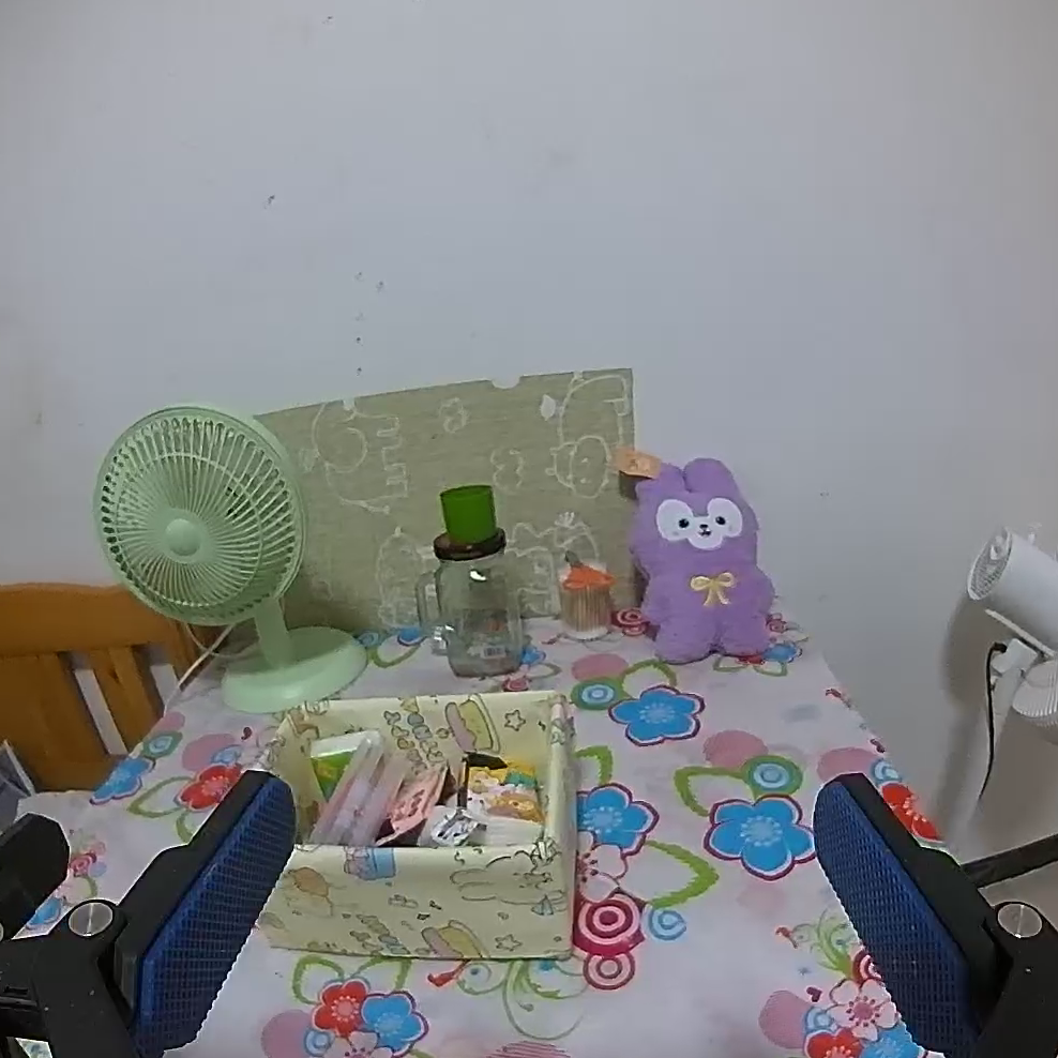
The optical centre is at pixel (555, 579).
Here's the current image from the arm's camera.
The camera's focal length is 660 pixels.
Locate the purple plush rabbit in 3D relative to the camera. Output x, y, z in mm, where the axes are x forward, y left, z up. (641, -149, 30)
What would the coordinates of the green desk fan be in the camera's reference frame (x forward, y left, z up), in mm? (526, 294, 36)
